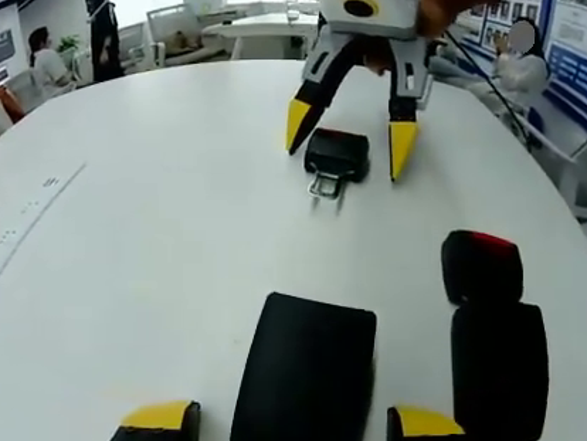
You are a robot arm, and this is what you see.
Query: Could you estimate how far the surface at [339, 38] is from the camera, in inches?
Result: 9.5in.
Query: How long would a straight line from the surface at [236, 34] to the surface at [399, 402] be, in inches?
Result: 80.7in.
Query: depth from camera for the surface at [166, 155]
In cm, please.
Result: 28.5cm.
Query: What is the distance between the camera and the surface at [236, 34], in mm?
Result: 1654mm.
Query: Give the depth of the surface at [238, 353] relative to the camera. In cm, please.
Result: 13.6cm.
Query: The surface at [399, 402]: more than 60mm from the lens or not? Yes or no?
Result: Yes.
